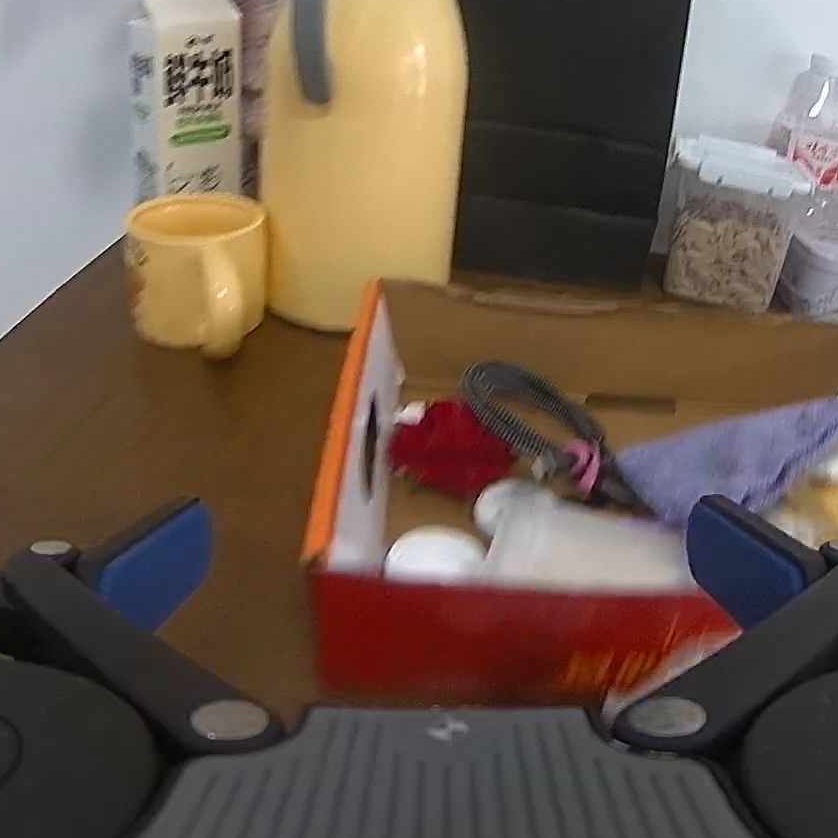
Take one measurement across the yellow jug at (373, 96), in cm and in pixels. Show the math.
Actual size ≈ 13.4 cm
Endpoints: (265, 90), (465, 102)
Size in pixels = √((465 - 265)² + (102 - 90)²) = 200 px
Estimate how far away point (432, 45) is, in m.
0.46
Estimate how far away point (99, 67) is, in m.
0.70
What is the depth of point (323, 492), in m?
0.25
